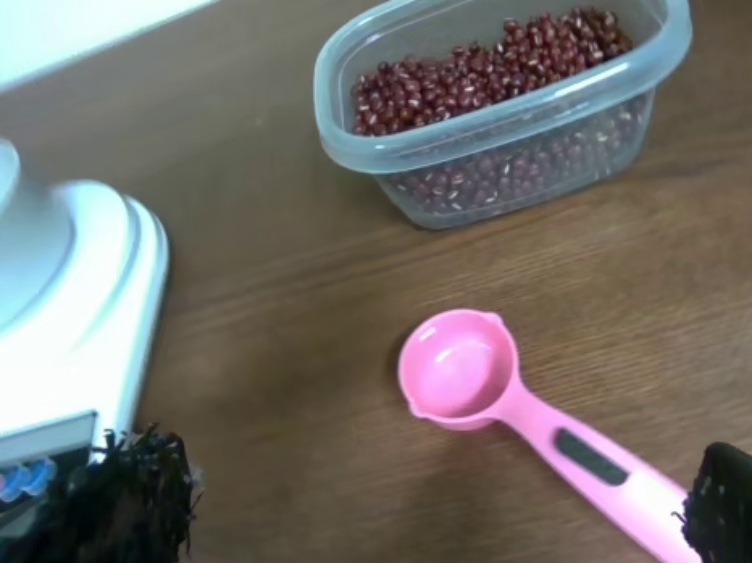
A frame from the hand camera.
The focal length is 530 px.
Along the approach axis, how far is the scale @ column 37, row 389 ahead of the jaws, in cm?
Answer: The forward distance from the fingertips along the gripper's axis to the scale @ column 37, row 389 is 13.5 centimeters.
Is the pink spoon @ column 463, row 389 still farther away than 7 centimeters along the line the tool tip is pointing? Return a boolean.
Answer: true
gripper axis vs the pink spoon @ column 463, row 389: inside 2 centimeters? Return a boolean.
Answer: false
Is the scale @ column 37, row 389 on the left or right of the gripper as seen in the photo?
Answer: With respect to the fingers, the scale @ column 37, row 389 is located on the left.
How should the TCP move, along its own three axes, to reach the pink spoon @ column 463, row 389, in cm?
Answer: The TCP reaches the pink spoon @ column 463, row 389 after a tool-frame translation of 0.6 centimeters to the right, 6.0 centimeters down and 10.2 centimeters forward.
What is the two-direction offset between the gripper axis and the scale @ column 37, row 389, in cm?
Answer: To line the gripper up with the scale @ column 37, row 389 in its own frame, it should move 20.2 centimeters to the left and 8.7 centimeters down.
